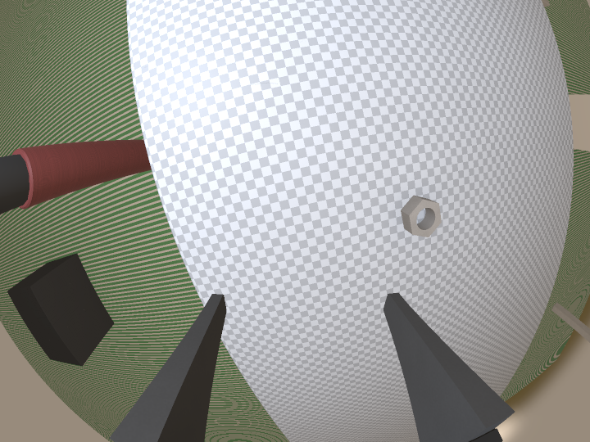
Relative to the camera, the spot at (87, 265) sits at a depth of 115 cm.
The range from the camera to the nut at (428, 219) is 24 cm.
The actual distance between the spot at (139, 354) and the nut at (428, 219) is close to 199 cm.
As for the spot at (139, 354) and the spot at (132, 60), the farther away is the spot at (139, 354).
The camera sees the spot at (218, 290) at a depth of 26 cm.
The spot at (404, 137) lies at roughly 22 cm from the camera.
